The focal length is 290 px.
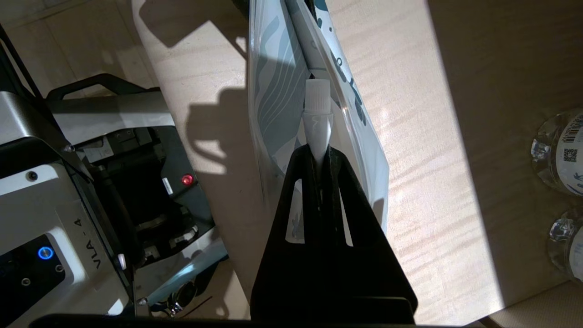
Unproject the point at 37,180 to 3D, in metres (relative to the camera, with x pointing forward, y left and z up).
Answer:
(0.324, 0.284, -0.018)

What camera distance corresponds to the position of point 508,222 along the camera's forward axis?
252 millimetres

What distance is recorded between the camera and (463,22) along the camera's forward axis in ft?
0.743

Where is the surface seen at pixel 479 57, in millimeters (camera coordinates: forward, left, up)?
(231, -148, 85)

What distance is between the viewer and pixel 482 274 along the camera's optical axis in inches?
10.01

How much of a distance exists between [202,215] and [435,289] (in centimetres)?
60.2

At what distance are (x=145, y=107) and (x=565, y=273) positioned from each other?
75.9cm

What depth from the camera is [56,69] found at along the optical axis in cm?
89.7

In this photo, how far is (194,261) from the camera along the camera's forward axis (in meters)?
0.739

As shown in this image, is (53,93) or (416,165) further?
(53,93)

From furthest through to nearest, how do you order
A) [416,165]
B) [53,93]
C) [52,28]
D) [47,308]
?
[52,28], [53,93], [47,308], [416,165]

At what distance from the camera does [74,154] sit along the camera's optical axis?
0.375 meters

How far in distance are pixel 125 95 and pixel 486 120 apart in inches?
28.52

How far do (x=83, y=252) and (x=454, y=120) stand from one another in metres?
0.397

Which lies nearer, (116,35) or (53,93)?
(53,93)

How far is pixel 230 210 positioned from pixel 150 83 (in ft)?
2.748

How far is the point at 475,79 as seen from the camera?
0.764 feet

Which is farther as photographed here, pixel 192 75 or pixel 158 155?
pixel 158 155

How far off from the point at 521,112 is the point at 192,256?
719 millimetres

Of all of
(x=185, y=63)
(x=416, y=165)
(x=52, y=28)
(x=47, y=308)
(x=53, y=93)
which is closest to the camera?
(x=185, y=63)

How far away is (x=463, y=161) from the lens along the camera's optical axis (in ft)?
0.787

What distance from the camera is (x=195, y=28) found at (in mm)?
204

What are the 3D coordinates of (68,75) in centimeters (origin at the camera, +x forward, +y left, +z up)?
(90.1, 69.5, 27.4)
